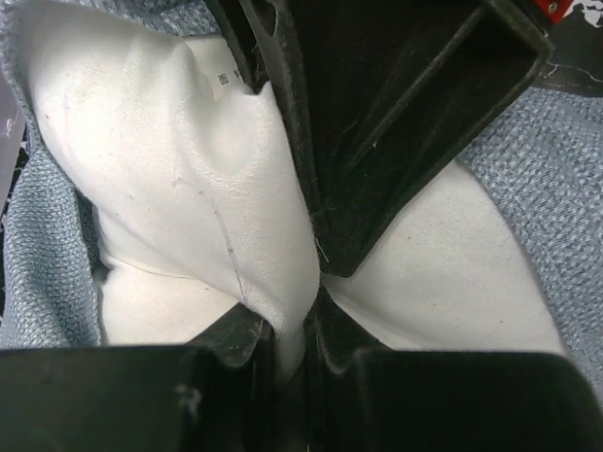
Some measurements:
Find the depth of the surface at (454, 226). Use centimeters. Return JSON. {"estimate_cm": 14.3}
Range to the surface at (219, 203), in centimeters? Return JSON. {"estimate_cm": 10.3}
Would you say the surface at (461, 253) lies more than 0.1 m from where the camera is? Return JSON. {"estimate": true}
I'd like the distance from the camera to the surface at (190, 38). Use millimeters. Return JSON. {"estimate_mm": 115}
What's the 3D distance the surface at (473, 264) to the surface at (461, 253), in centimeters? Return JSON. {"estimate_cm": 0.7}
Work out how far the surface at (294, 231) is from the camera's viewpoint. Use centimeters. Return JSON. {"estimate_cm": 10.8}
